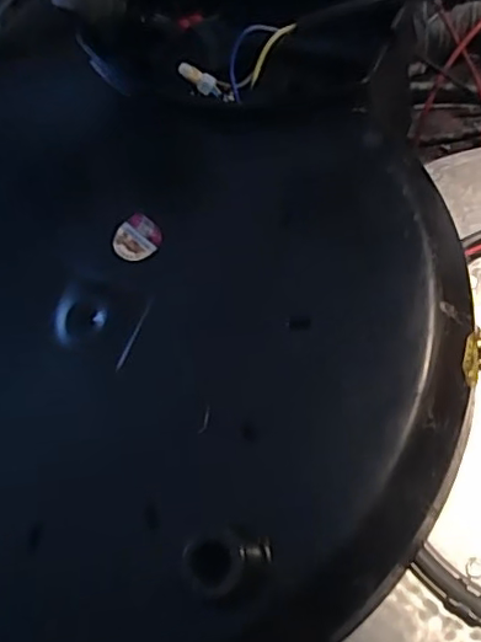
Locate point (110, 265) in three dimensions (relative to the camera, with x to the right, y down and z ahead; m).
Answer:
(-0.058, -0.025, 0.336)

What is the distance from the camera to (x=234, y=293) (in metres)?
0.31

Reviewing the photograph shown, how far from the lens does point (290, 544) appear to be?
0.25 meters

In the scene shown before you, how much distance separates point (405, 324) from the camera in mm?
273

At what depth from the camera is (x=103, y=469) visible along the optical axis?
296mm

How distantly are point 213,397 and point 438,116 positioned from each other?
0.916 ft

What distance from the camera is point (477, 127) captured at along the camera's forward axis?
451 millimetres

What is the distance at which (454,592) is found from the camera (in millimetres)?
280

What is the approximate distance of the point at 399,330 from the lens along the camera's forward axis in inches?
10.74

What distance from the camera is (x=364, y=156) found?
0.31 metres

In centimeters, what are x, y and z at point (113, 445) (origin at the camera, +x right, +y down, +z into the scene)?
(-5.1, 5.3, 29.8)

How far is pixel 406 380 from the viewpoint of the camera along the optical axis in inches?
10.40

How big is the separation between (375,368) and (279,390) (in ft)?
0.13

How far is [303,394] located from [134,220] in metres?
0.12

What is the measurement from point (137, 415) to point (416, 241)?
0.14m

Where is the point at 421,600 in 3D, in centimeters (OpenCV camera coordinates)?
(8.0, 12.3, 28.6)
